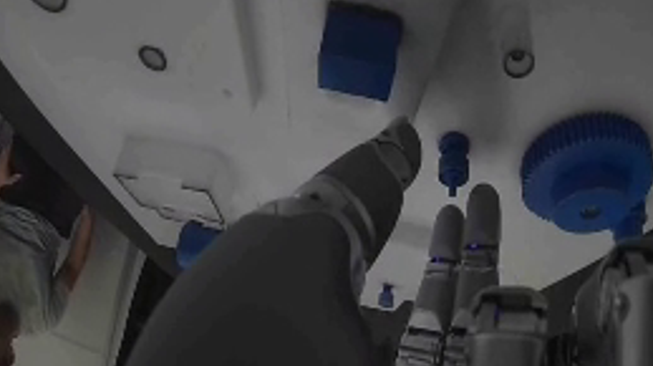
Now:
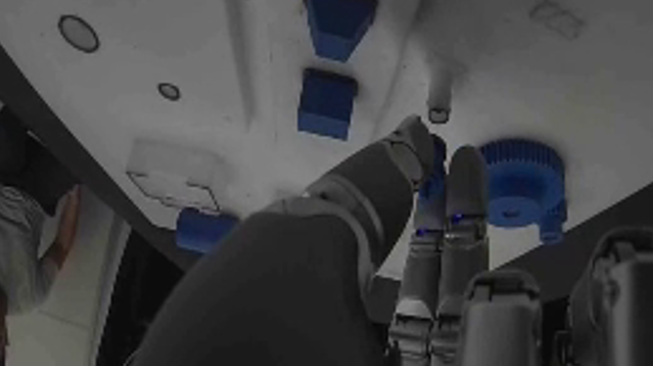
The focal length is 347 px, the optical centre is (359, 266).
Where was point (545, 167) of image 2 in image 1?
[634, 149]
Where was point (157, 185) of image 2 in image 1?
[150, 190]
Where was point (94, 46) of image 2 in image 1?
[62, 3]
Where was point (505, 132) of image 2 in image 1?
[586, 104]
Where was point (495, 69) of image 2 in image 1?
[586, 6]
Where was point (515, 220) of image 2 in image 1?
[591, 223]
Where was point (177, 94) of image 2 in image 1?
[163, 61]
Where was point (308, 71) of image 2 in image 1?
[334, 6]
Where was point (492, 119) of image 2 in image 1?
[572, 84]
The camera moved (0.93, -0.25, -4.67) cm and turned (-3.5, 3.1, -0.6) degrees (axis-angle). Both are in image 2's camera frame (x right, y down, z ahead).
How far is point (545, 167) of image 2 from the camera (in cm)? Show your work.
In image 1: (634, 149)
Lens distortion: too large to triangulate
Estimated depth ≈ 15.6 cm
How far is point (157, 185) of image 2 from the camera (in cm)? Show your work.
In image 1: (150, 190)
Lens distortion: too large to triangulate
Estimated depth ≈ 23.0 cm
